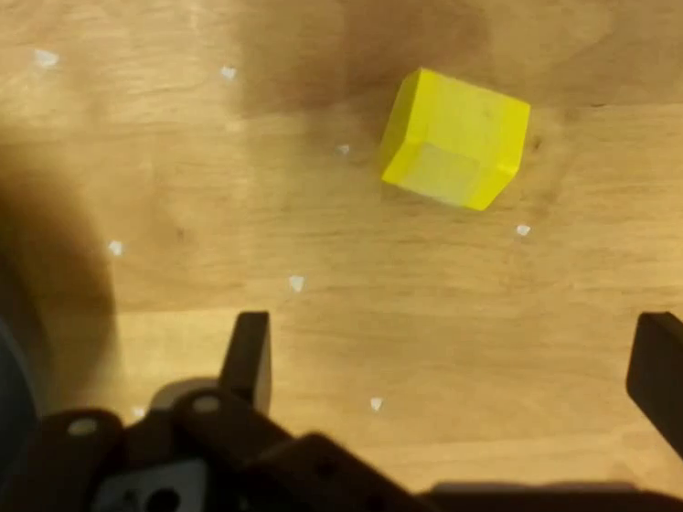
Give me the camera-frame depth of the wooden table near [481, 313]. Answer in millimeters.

It's roughly 289 mm from the lens.

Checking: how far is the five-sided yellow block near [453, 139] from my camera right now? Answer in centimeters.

About 22.2 cm from the camera.

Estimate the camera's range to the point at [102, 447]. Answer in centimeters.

It's about 10.0 cm away.

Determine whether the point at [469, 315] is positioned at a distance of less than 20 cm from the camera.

No.

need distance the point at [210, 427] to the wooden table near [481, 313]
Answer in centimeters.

It's about 20.0 cm.

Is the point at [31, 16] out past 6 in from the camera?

Yes.

